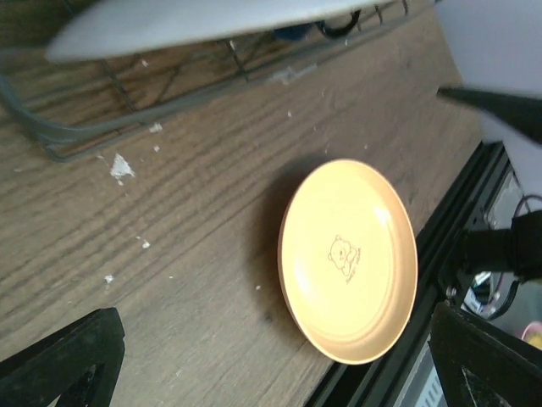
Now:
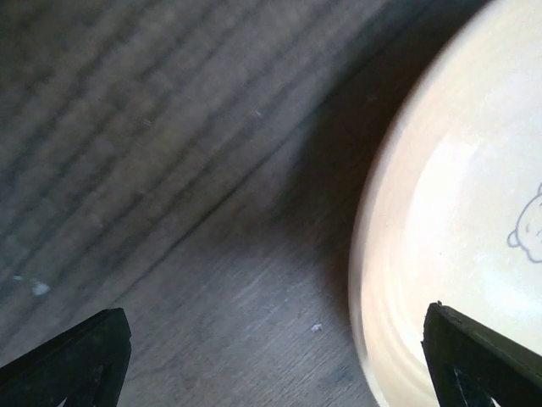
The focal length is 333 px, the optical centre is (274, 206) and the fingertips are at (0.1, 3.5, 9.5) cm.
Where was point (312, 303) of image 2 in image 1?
[257, 274]
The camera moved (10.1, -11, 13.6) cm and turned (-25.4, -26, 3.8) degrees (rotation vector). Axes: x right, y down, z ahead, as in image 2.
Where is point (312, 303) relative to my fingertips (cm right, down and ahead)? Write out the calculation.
Match in image 1: (257, 274)
Lens distortion: small
Corrected for the turn = (257, 274) rotated by (25.4, 26, -3.8) degrees = (419, 116)
Disparity in y = 116 - 303 = -187 px
Pixels from centre = 116 - 206 = -90 px
Depth = (focal length * move down - pixels from centre * move ahead) / disparity = (333 * (-11) - (-90) * 13.6) / (-187) = (-3663 - (-1224)) / (-187) = -2439 / (-187) = 13.0 cm
Right of the camera = (x - centre x) * depth / focal length = (312 - 274) * 13.0 / 333 = 1.5 cm
Down from the camera = (y - centre y) * depth / focal length = (303 - 206) * 13.0 / 333 = 3.8 cm
Offset = (right, down, depth) - fingertips = (1.5, 3.8, 13.0) - (0.1, 3.5, 9.5) = (1.4, 0.3, 3.5) cm
Between the fingers? no
